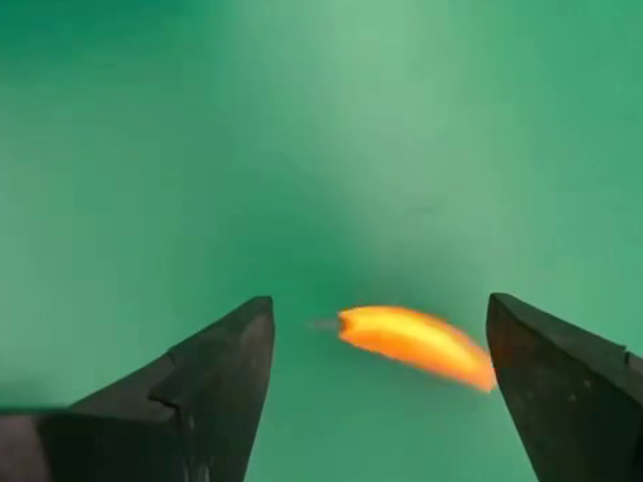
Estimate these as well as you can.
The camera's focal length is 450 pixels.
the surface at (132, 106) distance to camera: 15.1 centimetres.
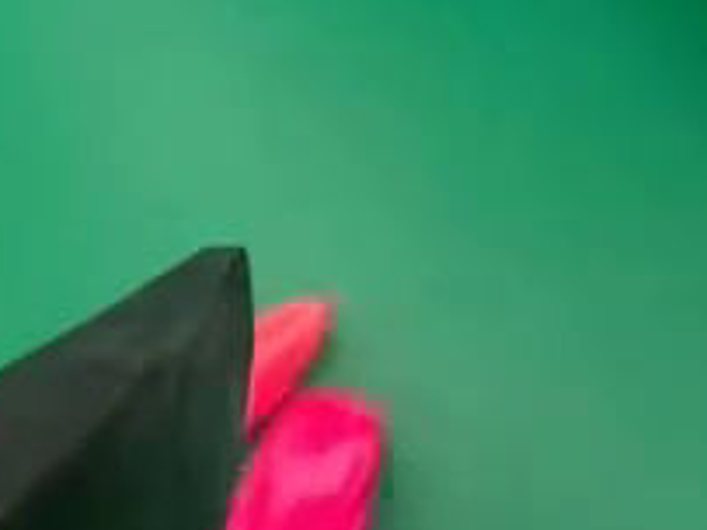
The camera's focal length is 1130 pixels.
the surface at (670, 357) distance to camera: 21.7 centimetres.
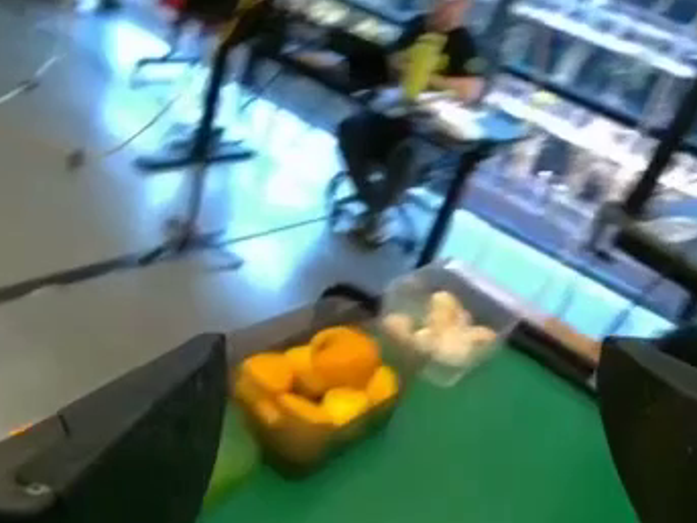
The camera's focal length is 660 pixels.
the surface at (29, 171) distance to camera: 267.3 centimetres.
